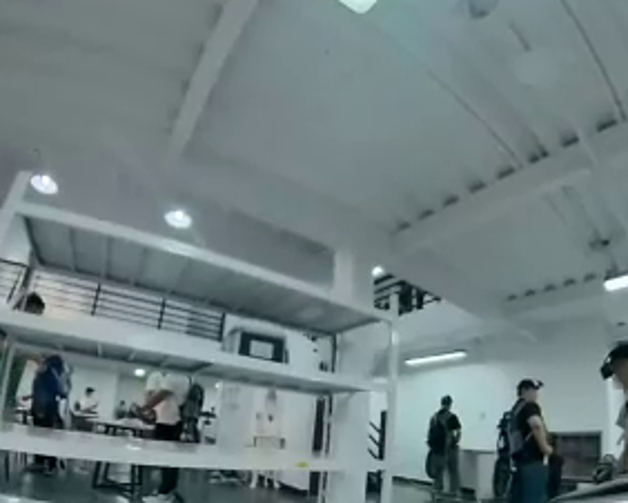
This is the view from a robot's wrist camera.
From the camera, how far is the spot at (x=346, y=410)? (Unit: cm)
About 203.4 centimeters.

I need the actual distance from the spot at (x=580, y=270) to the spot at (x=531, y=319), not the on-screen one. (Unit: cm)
129.7 centimeters

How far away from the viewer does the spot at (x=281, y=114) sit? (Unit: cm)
That's 207.2 centimeters.

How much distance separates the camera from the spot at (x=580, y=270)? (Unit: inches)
Estimated at 121.9 inches.

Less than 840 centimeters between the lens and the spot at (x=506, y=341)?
yes

